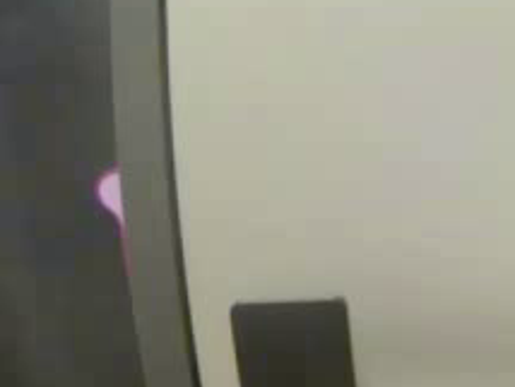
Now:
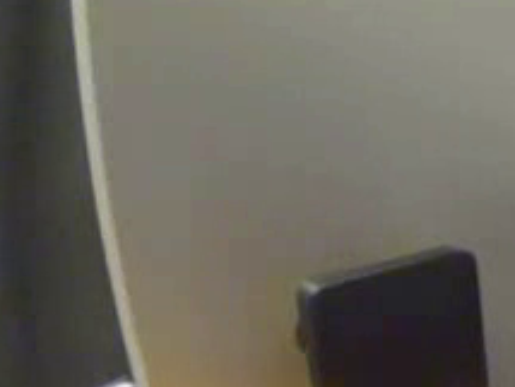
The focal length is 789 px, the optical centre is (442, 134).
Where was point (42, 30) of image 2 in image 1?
out of view
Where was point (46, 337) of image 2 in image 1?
out of view
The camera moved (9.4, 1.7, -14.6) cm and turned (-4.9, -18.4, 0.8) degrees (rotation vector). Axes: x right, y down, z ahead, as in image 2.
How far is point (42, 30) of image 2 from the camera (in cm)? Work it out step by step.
Same point in image 1: out of view, so can't triangulate
Depth by eye ≈ 96.4 cm
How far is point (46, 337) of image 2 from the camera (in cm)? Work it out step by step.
Same point in image 1: out of view, so can't triangulate
Depth by eye ≈ 90.9 cm
